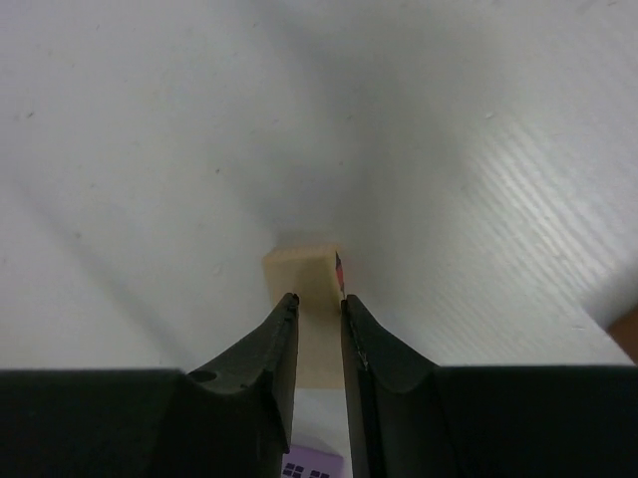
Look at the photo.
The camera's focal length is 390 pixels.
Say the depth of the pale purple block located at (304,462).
About 184 mm.
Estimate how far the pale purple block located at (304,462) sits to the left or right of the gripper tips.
Left by 7 mm.
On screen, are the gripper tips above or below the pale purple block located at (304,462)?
Above.
